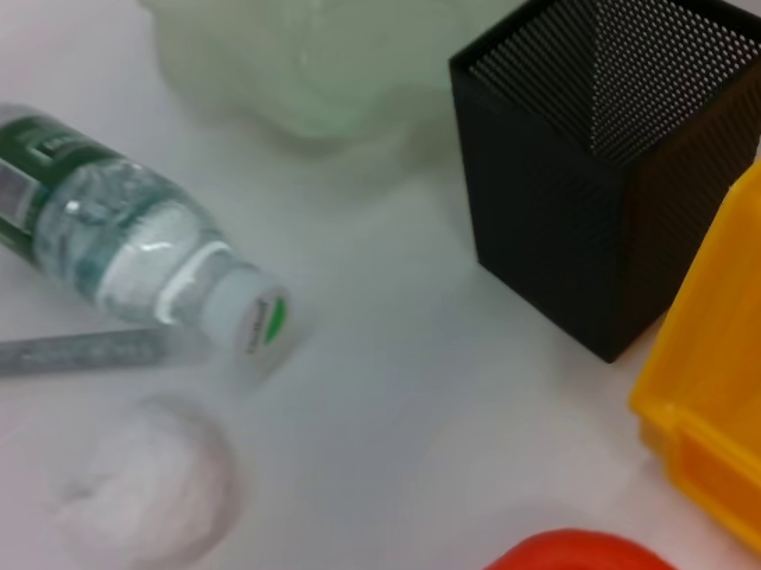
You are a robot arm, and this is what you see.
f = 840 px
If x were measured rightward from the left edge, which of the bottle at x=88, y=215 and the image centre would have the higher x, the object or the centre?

the centre

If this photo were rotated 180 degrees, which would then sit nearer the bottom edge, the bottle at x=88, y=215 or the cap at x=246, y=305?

the bottle

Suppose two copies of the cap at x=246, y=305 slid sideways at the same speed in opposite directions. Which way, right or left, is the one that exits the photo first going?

left

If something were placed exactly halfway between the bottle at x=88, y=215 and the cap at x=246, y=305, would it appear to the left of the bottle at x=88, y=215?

no

